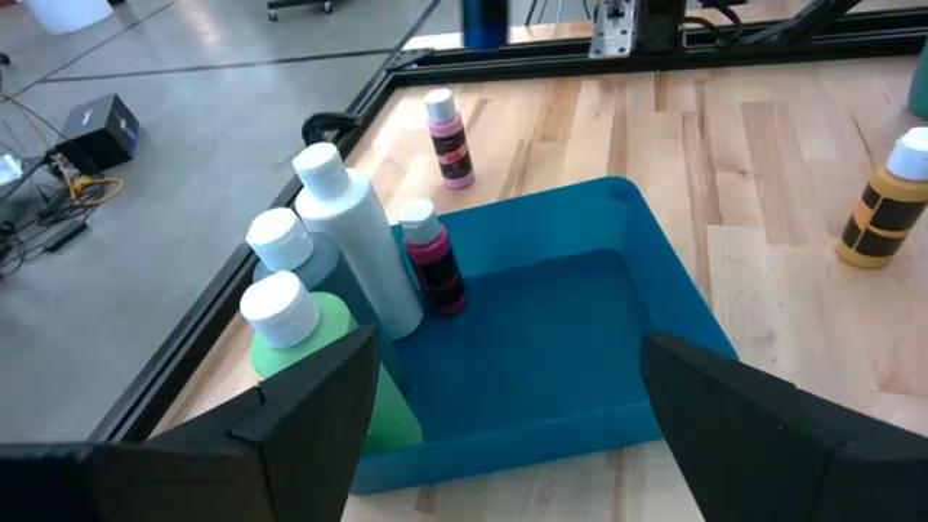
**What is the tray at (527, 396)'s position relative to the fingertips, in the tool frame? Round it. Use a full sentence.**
The displacement from the fingertips to the tray in the end-effector frame is 0.03 m right, 0.14 m down and 0.18 m forward.

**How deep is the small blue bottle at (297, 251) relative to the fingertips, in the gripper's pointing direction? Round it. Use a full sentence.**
The along-axis distance from the fingertips to the small blue bottle at (297, 251) works out to 0.13 m.

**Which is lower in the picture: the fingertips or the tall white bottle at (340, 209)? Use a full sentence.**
The fingertips are lower in the picture.

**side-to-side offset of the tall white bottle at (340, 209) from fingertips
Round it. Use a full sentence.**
The left-right offset of the tall white bottle at (340, 209) with respect to the end effector is 0.09 m left.

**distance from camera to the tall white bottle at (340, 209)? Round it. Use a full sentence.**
The distance from the camera to the tall white bottle at (340, 209) is 0.28 m.

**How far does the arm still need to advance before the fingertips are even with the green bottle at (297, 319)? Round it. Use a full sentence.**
For the fingertips to be even with the green bottle at (297, 319), the arm must advance 0.09 m.

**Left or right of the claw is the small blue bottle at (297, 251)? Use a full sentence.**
To line up with the small blue bottle at (297, 251), the gripper must shift left.

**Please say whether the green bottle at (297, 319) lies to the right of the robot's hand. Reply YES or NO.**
NO

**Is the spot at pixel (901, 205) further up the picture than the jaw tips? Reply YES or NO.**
YES.

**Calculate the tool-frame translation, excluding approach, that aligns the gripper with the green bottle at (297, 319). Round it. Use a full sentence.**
To center the green bottle at (297, 319) on the tool axis, the gripper moves 0.08 m left and 0.04 m down.

